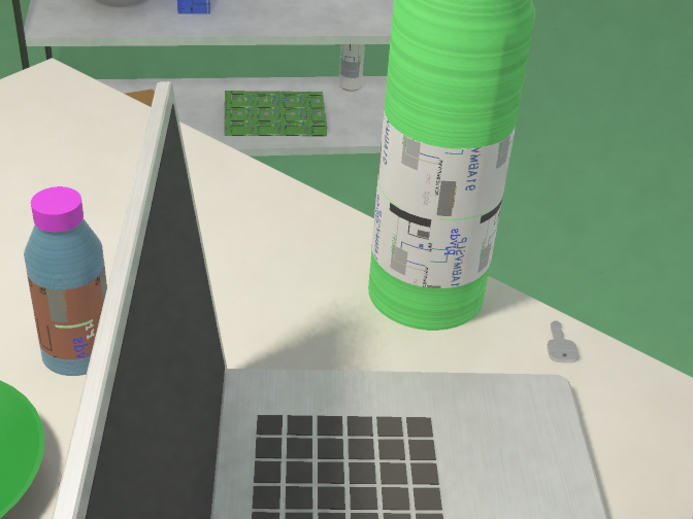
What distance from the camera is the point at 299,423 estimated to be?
648mm

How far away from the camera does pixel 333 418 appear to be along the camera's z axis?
653 mm

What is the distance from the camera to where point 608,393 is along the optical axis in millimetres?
703

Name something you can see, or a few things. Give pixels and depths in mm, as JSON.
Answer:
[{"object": "bottle", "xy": [64, 280], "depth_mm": 638}, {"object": "key", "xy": [561, 346], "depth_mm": 733}]

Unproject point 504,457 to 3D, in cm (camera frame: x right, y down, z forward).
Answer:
(9.8, 12.3, 63.7)

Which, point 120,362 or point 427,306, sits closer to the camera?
point 120,362

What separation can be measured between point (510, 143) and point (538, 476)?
0.216 metres

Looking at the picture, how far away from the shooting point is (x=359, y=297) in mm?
769

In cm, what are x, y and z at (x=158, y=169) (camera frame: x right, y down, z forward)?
(-9.1, -4.4, 50.1)

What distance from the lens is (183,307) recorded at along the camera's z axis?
1.766ft

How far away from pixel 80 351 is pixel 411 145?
0.255 meters

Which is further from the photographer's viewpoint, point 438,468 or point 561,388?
point 561,388

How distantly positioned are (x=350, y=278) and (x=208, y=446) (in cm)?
23.2

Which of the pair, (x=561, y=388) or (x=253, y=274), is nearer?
(x=561, y=388)

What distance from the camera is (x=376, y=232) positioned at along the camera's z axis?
28.69 inches

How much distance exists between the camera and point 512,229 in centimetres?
197.6

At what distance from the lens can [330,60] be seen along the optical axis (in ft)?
8.140

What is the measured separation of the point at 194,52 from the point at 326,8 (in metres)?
0.512
